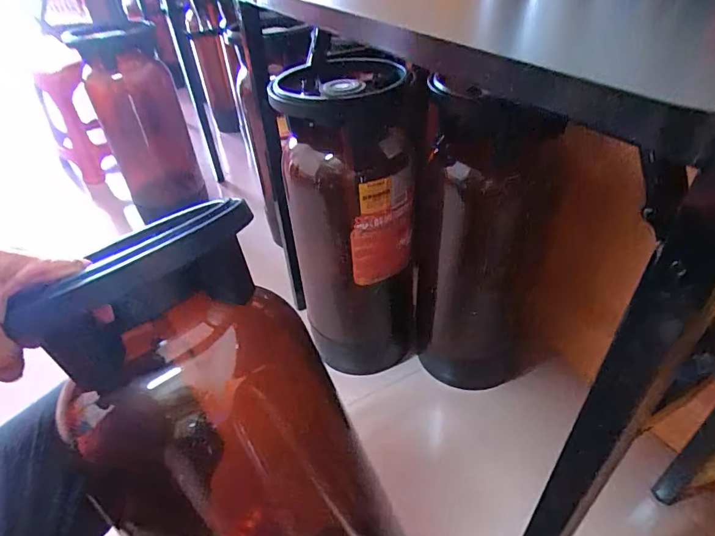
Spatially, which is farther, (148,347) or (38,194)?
(38,194)

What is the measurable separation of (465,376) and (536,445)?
0.183 m

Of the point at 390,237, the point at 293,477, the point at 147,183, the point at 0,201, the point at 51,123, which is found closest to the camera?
the point at 293,477

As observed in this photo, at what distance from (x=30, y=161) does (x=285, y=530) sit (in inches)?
80.30

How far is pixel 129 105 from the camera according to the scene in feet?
4.348

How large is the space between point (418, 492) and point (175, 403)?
27.56 inches

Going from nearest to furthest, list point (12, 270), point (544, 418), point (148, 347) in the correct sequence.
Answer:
point (12, 270) → point (148, 347) → point (544, 418)

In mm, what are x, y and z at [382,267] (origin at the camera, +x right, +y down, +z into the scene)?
(45, -2, 795)

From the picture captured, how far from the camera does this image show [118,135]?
135.3cm

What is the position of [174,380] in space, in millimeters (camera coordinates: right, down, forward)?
(-150, 92, 366)

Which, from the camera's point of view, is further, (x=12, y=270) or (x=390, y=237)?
(x=390, y=237)

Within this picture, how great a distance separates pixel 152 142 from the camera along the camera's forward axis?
138.1 centimetres

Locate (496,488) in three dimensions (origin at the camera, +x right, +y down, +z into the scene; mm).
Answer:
(273, 432, 877)

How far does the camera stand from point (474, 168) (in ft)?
2.307

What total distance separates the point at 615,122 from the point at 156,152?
1.284 m

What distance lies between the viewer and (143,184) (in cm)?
139.8

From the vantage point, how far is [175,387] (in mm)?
366

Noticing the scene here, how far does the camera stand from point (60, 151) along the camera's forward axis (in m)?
1.779

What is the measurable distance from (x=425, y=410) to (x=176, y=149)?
1119 millimetres

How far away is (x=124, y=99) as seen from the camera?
1308 mm

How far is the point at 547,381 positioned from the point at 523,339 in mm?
92

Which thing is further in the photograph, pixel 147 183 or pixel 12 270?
pixel 147 183

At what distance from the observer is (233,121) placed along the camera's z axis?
201.4 centimetres
